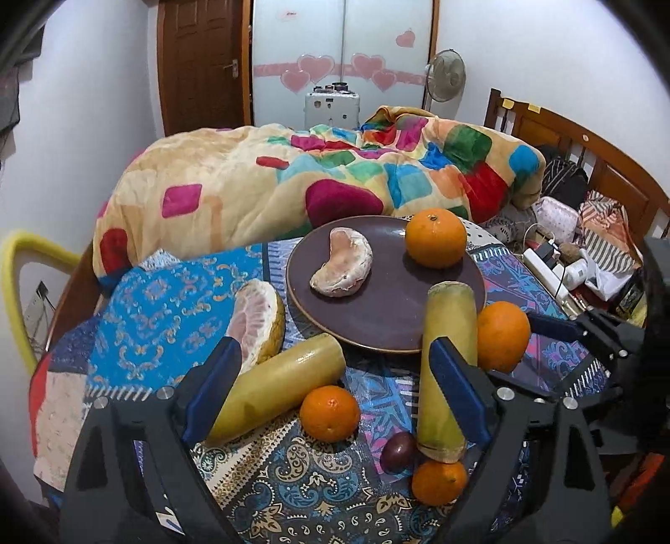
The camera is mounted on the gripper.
Find the distance between the point at [131, 156] and the camera. Measure in centimeters. Reply in plain English.
Estimated at 140.2 cm.
Could you estimate how far the point at [205, 170] is from the camera in centimeters? Reply in plain English.
About 51.0 cm.
Depth-wise, which is further back, the point at [241, 262] or the point at [312, 340]? Reply in plain English.
It's the point at [241, 262].
What depth does the camera see the point at [383, 177] at in centimeters? Reply in plain English.
I'd estimate 53.4 cm.
What's the distance between the point at [312, 340] and the point at [205, 170] in centimeters? Reply in plain English.
Looks like 52.7 cm.
depth of the point at [247, 289]
Measure in centimeters. Reply in plain English.
22.6 cm.
How far is the point at [193, 306] from where the picture was taken in centimeters? Reply in plain English.
The depth is 22.1 cm.
